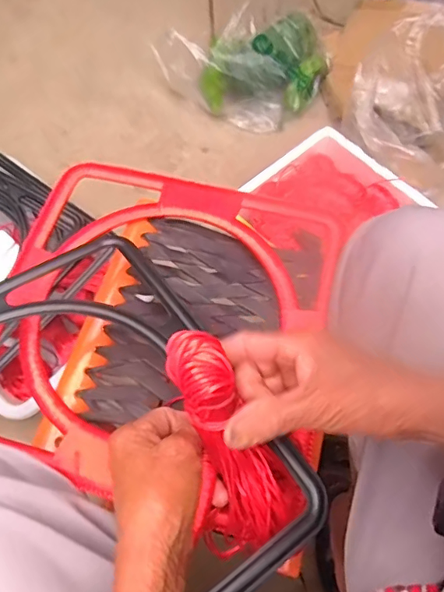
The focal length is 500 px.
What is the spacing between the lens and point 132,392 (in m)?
0.471

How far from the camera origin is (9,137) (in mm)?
1024

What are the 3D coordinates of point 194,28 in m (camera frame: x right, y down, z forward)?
(-0.064, -0.618, 1.131)

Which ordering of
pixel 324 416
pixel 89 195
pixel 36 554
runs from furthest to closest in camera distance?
pixel 89 195 > pixel 36 554 > pixel 324 416

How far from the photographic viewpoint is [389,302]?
39.8 cm

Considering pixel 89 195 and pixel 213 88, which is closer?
pixel 89 195

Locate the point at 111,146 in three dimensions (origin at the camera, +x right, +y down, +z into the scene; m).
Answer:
(-0.227, -0.309, 1.014)

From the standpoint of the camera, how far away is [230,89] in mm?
980

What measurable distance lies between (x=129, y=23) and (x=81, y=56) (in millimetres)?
155

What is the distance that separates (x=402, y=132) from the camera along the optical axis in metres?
0.925

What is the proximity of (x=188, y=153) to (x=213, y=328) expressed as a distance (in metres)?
0.589

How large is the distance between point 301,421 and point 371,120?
24.11 inches

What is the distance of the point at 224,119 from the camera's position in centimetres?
103.3

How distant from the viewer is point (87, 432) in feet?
1.436

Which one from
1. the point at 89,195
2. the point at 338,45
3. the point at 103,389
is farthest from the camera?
the point at 338,45

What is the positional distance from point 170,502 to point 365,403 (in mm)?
130

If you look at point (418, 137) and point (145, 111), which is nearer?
point (418, 137)

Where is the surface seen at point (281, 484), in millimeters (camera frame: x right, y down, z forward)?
(45, 143, 378)

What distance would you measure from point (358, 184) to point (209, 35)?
1.844 feet

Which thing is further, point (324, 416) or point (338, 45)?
point (338, 45)

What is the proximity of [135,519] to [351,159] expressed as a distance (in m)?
0.694

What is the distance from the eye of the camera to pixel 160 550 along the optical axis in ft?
0.927

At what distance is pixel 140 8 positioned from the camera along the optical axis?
3.952 ft
